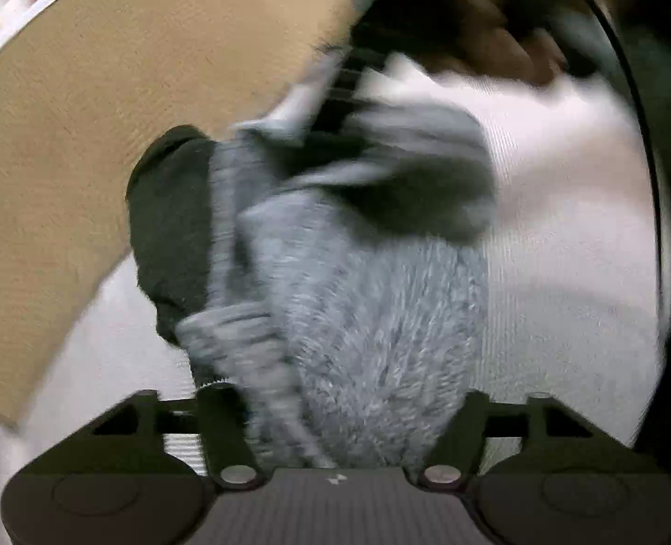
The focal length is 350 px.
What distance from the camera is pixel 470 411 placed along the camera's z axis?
0.08 meters

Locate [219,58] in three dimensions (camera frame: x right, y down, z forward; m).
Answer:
(-0.206, -0.383, 0.512)

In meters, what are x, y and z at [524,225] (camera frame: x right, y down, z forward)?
(0.179, -0.048, 0.298)

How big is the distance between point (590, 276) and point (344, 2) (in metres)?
0.73

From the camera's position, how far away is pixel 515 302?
0.859ft

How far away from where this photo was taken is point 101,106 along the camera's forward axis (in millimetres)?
394

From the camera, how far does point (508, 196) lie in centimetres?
32.1

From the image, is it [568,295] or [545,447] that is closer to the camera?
[545,447]

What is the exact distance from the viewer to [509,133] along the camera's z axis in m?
0.37

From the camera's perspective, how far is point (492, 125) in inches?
15.48

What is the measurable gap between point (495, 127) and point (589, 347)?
0.993ft

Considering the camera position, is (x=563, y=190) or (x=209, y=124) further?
(x=209, y=124)

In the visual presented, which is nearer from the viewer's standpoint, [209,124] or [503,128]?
[503,128]

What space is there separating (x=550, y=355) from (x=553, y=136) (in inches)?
10.97

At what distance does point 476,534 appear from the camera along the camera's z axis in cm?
4.3

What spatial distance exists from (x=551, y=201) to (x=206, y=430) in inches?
13.75

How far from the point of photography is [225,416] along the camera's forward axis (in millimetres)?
83
